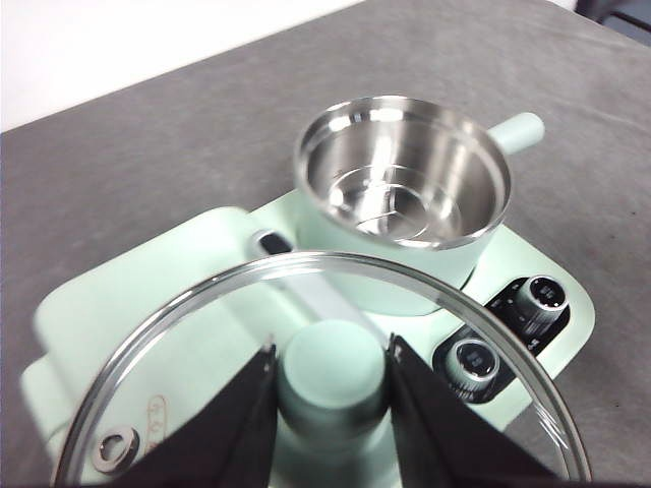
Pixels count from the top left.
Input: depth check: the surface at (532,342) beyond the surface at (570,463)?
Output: yes
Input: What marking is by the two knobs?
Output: Small white lettering
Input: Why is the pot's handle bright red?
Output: The pot's handle isn't red; it is pale mint green.
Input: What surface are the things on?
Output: They are on a dark grey-brown, flat surface.
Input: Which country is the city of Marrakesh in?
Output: Marrakesh is in Morocco.
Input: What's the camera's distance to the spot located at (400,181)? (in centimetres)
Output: Looks like 39.9 cm.
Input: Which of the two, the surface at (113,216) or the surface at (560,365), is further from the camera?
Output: The surface at (113,216) lies farther out.
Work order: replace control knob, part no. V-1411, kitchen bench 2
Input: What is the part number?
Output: V-1411
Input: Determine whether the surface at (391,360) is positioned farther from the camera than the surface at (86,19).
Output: no
